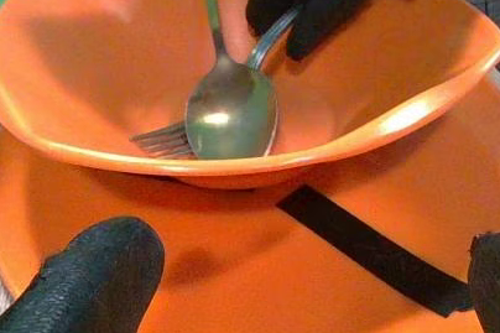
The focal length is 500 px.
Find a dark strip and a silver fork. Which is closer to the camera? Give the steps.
Dark strip: at (406, 272), depth ≈ 16.1 cm
Silver fork: at (166, 142), depth ≈ 20.6 cm
Compare the depths: 16.1 < 20.6
Answer: dark strip
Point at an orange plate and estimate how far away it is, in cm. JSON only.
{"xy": [98, 50], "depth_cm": 21.1}
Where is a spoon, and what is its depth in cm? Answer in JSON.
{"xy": [233, 109], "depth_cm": 19.9}
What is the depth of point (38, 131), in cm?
13.4
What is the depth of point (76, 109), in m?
0.178
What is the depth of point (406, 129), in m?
0.132
